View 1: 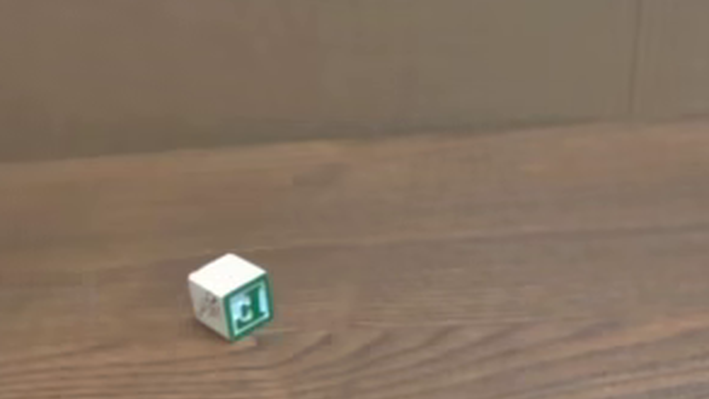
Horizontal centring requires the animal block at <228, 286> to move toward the right.
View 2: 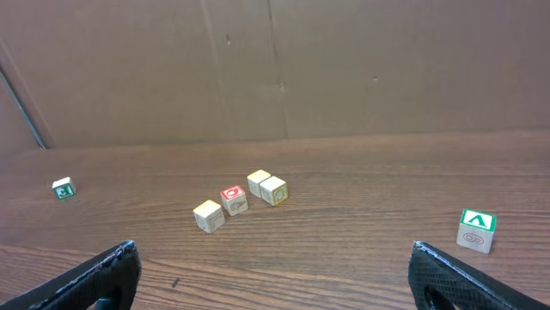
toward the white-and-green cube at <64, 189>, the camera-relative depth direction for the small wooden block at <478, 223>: farther
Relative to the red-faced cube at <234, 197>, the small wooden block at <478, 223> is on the right in the image.
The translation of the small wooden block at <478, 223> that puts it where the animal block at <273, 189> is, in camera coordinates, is 218 millimetres left, 22 millimetres up and 124 millimetres forward.
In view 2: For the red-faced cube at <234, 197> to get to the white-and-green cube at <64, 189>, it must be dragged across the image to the left.
